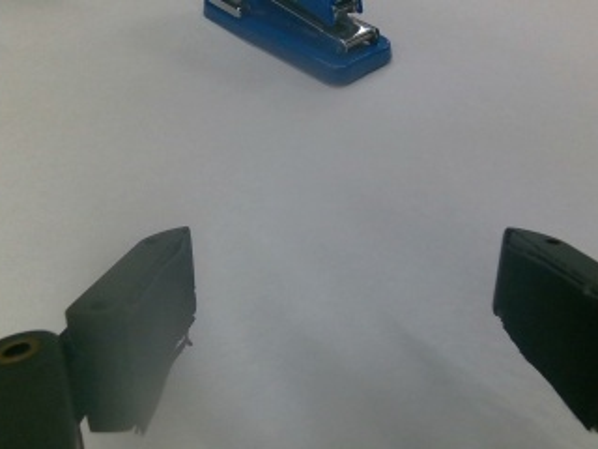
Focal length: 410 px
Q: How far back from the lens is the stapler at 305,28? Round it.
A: I'd say 9 in.
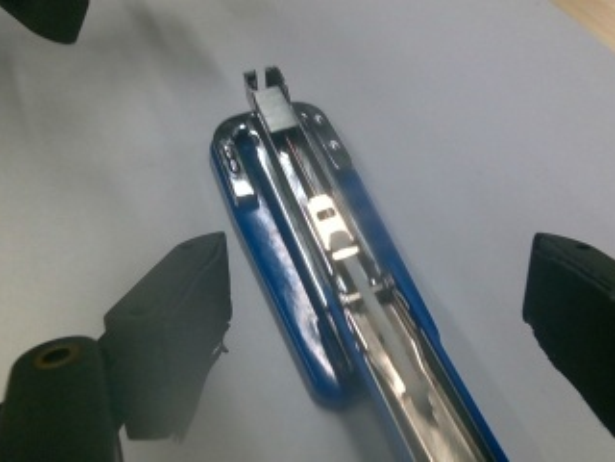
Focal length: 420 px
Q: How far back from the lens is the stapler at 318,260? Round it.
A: I'd say 6 in.
